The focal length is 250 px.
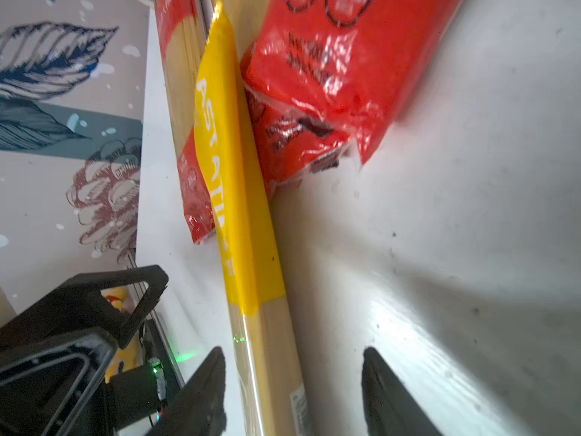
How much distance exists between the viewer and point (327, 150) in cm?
12.7

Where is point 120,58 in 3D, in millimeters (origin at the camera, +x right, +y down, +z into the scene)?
(-311, -273, 464)

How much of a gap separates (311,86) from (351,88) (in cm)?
2.1

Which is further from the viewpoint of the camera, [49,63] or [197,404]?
[49,63]

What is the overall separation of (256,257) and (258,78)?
0.291ft

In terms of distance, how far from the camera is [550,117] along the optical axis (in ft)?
0.25

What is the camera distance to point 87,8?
0.42 meters

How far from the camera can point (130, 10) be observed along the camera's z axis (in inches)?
17.69

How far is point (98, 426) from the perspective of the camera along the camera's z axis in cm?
30.1

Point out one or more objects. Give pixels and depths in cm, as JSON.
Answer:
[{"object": "packet", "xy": [270, 364], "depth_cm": 13.2}]

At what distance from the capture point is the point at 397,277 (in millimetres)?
115

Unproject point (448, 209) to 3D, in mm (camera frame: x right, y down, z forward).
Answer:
(62, -3, 98)

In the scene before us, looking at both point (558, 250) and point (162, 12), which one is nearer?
point (558, 250)

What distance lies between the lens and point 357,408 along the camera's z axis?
0.13m

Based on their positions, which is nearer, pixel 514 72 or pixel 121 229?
pixel 514 72

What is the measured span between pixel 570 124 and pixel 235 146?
0.425 feet

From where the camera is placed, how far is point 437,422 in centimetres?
10.4

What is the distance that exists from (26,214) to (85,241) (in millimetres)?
101
